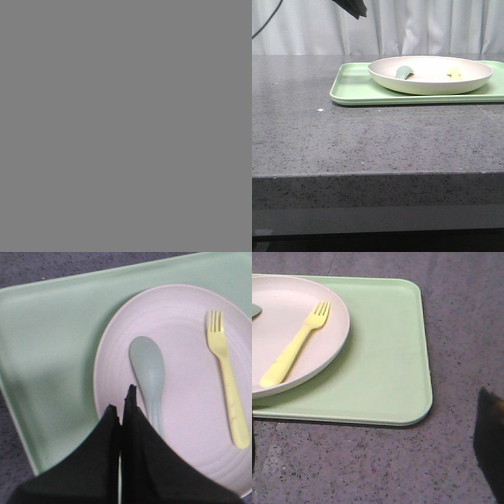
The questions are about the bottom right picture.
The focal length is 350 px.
<question>Which way, and how far, should the hand shift sideways to be centered on the fork at (294, 348) in centimeters?</question>
<answer>7.6 centimetres left</answer>
<question>How far forward is the fork at (294, 348), measured from the fingertips along where the gripper points in centimeters?</question>
<answer>~28.3 centimetres</answer>
